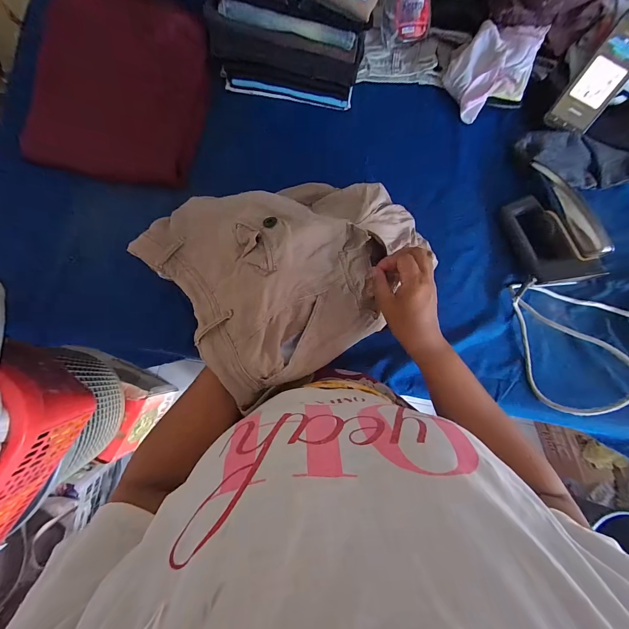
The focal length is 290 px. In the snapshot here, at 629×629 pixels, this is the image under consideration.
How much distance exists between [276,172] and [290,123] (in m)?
0.092

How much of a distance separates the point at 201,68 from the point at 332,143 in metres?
0.263

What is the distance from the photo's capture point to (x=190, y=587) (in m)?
0.137

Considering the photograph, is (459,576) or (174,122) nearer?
(459,576)

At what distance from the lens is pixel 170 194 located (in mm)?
530

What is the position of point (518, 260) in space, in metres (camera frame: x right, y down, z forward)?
(0.369, -0.097, 0.529)

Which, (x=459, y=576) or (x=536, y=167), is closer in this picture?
(x=459, y=576)

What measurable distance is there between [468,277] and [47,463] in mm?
837

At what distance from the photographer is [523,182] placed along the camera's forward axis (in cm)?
53.7

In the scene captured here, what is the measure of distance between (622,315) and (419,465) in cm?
60.8

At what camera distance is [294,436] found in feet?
0.675

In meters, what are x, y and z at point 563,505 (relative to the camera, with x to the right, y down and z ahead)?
(0.249, 0.190, 0.292)

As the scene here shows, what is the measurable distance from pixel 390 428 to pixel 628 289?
2.057 feet

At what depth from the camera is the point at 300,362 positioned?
34.1 centimetres

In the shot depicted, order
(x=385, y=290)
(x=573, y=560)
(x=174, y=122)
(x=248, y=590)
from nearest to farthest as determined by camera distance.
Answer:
1. (x=248, y=590)
2. (x=573, y=560)
3. (x=385, y=290)
4. (x=174, y=122)

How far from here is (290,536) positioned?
148 mm

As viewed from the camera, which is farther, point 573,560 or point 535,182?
point 535,182

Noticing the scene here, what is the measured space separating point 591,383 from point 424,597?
567 millimetres

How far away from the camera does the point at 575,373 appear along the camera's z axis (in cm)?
51.0

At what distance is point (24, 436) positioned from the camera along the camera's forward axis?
1.345 ft

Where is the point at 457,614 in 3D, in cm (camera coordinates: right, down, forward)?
(6.2, 13.0, 12.7)

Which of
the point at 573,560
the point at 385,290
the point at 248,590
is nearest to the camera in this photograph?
the point at 248,590

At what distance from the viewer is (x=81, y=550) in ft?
0.625
